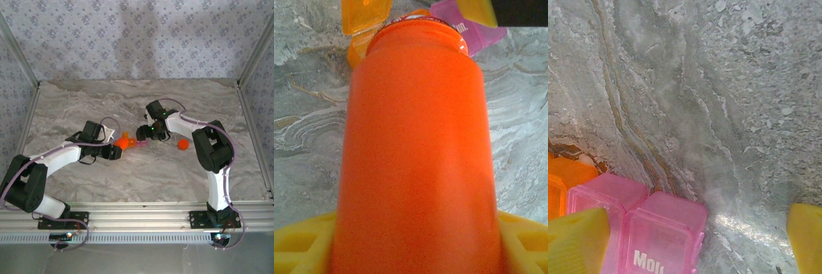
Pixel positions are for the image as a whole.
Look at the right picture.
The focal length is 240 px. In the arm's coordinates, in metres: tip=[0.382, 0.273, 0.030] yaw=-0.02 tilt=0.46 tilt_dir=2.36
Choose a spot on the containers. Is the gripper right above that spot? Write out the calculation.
Containers: pixel (639, 225)
Spot straight below the gripper: (698, 217)
Error right in the image ≈ -0.020 m
Error up in the image ≈ -0.001 m
Image right, in the arm's axes = (cos(yaw), sin(yaw)) = (cos(-0.02), sin(-0.02)) = (1.000, -0.020)
Image up, in the arm's axes = (-sin(yaw), cos(yaw)) = (0.020, 1.000)
Move = error right · image right + error up · image up = -0.020 · (1.000, -0.020) + (-0.001) · (0.020, 1.000) = (-0.020, -0.001) m
Goal = tip + move = (0.382, 0.273) + (-0.020, -0.001) = (0.362, 0.272) m
Distance to move = √((-0.020)² + (-0.001)²) = 0.02002 m
Lined up (within 0.02 m)? 0.02002 ≥ 0.02, so no
